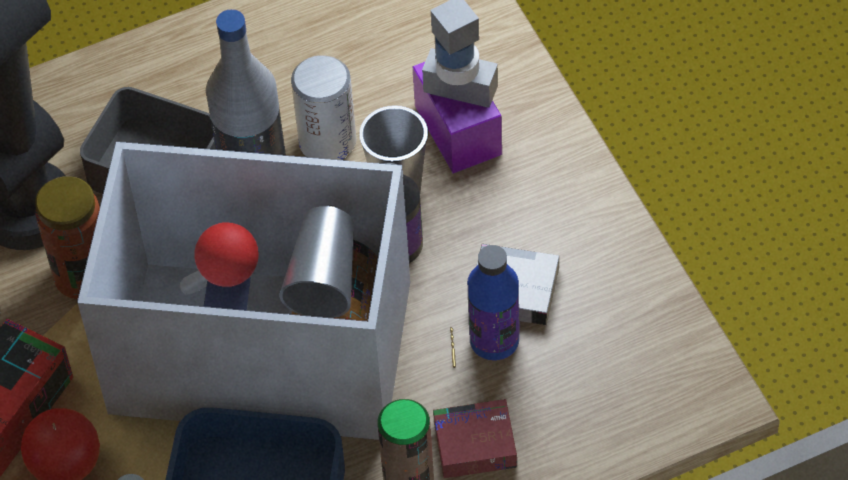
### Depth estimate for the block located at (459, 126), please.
2.86 m or so.

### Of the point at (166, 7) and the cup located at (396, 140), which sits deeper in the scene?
My answer is the point at (166, 7).

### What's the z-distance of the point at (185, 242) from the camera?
Maybe 2.82 m.

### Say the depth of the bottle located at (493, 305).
The camera is 2.69 m from the bottle located at (493, 305).

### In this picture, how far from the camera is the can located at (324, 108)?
Close to 2.85 m.

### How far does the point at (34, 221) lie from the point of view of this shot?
Somewhere near 2.86 m.

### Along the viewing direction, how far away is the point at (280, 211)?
Close to 2.74 m.

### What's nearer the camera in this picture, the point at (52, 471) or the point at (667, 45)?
The point at (52, 471), by the look of it.

